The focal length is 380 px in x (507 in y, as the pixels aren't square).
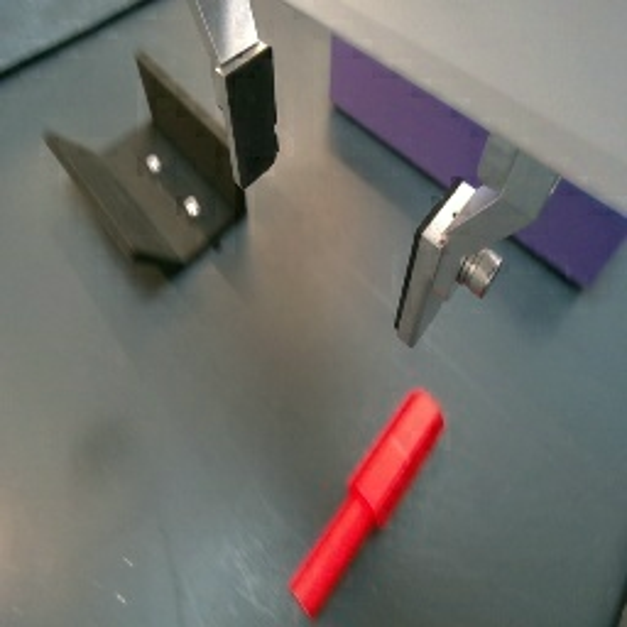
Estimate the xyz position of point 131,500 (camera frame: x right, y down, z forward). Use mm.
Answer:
(-93, 75, 201)

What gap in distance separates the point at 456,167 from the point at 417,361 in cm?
11.9

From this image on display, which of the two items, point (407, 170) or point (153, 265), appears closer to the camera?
point (153, 265)

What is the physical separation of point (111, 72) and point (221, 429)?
30.5 cm

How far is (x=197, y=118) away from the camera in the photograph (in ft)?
0.85

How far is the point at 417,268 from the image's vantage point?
120mm

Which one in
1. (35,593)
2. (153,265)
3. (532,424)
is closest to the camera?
(35,593)

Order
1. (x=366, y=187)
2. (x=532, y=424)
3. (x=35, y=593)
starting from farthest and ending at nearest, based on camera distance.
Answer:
(x=366, y=187)
(x=532, y=424)
(x=35, y=593)

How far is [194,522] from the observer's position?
196 millimetres

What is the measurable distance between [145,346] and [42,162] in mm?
175

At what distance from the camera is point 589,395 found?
0.741ft

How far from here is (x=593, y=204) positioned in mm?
224

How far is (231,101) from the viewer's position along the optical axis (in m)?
0.15

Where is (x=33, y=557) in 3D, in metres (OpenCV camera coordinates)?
(-0.137, 0.092, 0.189)

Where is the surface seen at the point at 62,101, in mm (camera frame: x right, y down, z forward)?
(-224, -146, 347)

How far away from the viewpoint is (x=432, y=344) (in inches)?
9.46

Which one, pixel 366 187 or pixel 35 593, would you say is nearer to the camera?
pixel 35 593

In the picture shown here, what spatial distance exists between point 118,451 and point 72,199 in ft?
0.55

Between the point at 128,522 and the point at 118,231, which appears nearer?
the point at 128,522

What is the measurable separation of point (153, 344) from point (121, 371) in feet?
0.07

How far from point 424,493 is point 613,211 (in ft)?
0.54

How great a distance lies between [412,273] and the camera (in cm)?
12.3

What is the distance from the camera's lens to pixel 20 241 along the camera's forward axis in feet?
0.91
